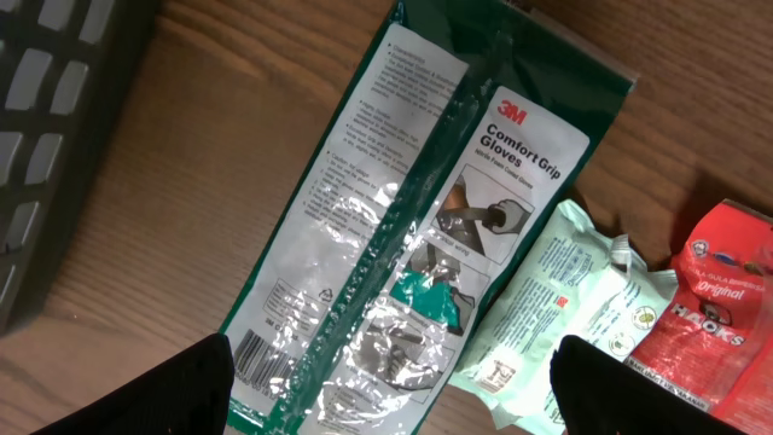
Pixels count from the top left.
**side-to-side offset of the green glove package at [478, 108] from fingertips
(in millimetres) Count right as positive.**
49

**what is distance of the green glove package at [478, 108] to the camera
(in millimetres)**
211

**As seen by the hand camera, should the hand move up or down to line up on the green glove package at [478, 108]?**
up

